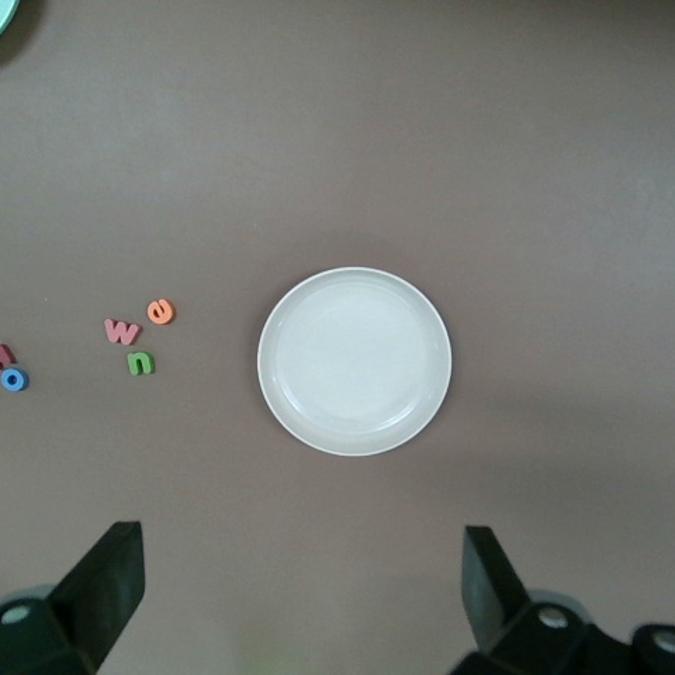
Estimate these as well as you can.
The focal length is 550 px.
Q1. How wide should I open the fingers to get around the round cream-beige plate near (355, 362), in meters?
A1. Approx. 0.200 m.

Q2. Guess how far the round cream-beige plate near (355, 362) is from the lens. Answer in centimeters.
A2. Approx. 57.5 cm.

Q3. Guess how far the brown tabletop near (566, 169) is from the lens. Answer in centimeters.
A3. Approx. 54.1 cm.

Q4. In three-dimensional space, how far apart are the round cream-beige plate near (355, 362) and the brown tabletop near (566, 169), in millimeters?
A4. Approx. 288 mm.

